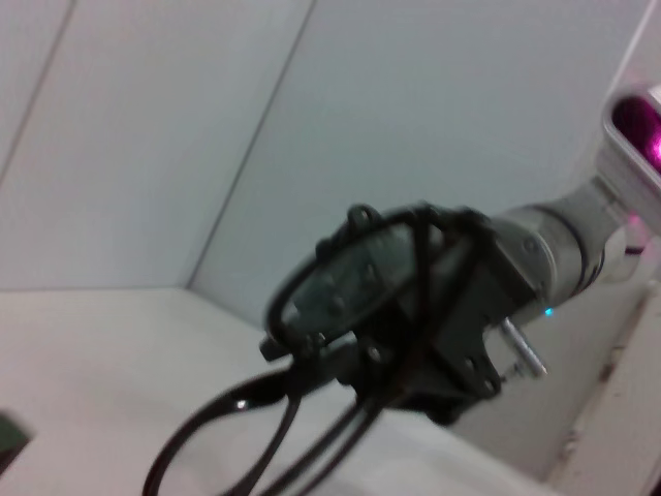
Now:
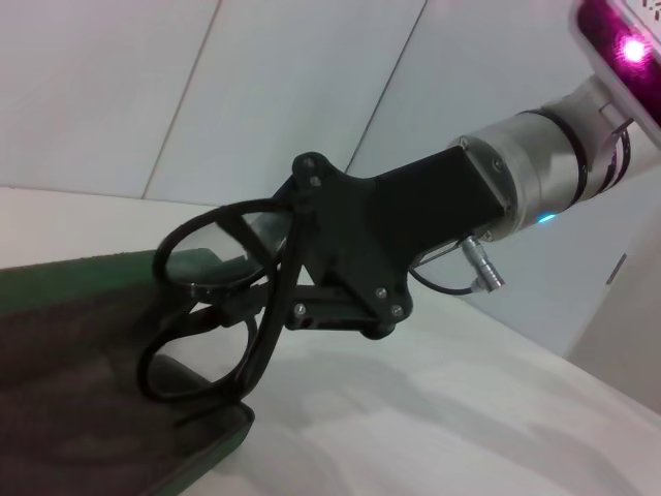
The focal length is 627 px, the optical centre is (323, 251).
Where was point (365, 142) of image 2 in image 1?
[229, 206]
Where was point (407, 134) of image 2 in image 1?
[274, 200]
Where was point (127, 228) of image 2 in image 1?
out of view
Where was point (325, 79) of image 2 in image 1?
[182, 144]
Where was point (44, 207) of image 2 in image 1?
out of view
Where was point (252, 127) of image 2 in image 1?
[96, 199]
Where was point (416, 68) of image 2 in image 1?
[281, 132]
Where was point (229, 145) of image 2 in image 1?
[68, 221]
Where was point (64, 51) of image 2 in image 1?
out of view
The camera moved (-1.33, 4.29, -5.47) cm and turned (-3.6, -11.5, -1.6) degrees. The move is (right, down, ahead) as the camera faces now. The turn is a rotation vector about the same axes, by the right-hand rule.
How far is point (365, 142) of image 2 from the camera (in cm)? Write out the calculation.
Match in image 1: (229, 206)
Lens distortion: small
With the camera's turn undone = (229, 206) rotated by (3.6, 11.5, 1.6) degrees = (357, 166)
Parallax in y = 166 − 142 = 24 px
Pixels from centre = 166 − 251 = -85 px
Depth = (focal length × move down − pixels from centre × move ahead) ÷ parallax = (627 × 4.29 − (-85) × (-5.47)) ÷ 24 = (2689.83 − 464.95) ÷ 24 = 2224.88 ÷ 24 = 92.7 cm
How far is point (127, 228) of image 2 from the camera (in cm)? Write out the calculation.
Match in image 1: out of view, so can't triangulate
Depth by eye ≈ 52.2 cm
